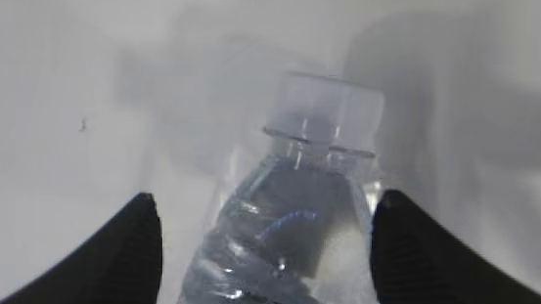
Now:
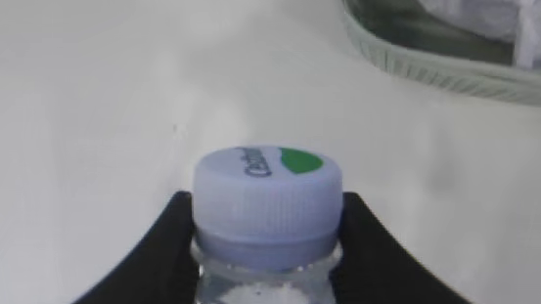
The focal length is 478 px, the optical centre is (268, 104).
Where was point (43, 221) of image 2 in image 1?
out of view
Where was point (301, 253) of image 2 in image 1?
moved
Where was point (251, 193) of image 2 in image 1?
moved
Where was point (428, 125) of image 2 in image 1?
[451, 6]
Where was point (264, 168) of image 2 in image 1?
moved
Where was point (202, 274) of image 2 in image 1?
on the gripper
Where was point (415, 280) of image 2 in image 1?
on the gripper
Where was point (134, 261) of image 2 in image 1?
on the gripper
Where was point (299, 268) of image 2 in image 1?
moved
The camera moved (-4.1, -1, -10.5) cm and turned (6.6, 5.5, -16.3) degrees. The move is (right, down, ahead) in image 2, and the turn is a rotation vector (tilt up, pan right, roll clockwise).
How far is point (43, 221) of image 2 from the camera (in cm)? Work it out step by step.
Match in image 1: out of view, so can't triangulate
Depth by eye ≈ 30.0 cm
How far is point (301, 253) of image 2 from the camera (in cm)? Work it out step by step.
Match in image 1: it moved, so can't triangulate
Depth by eye ≈ 9.0 cm
